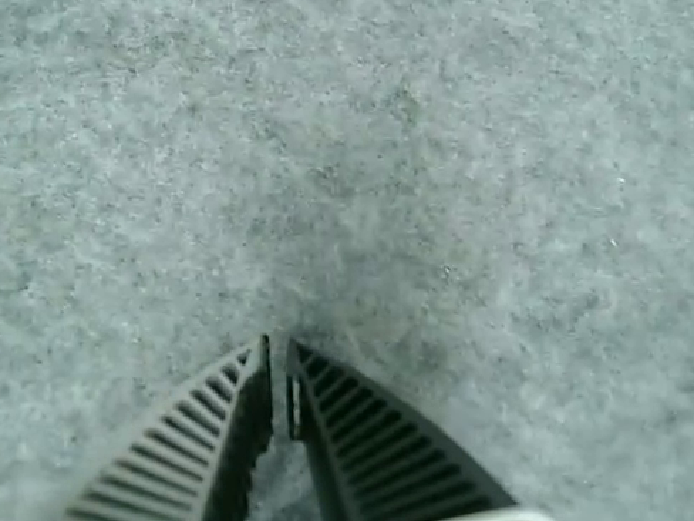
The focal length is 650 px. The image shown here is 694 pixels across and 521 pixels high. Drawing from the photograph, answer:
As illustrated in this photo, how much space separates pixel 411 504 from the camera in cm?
9.0

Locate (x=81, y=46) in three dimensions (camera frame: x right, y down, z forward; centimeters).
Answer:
(-6.5, -5.2, 15.4)

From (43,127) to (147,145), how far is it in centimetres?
2.4

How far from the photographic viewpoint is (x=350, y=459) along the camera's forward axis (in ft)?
0.329

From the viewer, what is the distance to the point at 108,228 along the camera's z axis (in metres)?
0.145

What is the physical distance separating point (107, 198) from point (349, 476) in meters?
0.087

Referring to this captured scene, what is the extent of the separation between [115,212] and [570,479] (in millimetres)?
120

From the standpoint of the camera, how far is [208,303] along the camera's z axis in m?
0.146

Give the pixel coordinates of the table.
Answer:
(309, 71)

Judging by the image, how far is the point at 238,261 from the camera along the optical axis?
15.0cm

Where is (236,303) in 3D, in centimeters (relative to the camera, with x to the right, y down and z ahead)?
(-2.5, 1.0, 14.7)

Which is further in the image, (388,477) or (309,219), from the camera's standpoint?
(309,219)

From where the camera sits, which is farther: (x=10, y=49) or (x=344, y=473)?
(x=10, y=49)

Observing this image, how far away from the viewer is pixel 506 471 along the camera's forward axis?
0.151 meters

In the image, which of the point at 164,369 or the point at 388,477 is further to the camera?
the point at 164,369

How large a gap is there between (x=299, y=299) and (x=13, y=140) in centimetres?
7.6

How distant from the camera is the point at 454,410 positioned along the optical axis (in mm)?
154

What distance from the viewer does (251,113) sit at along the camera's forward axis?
0.520ft
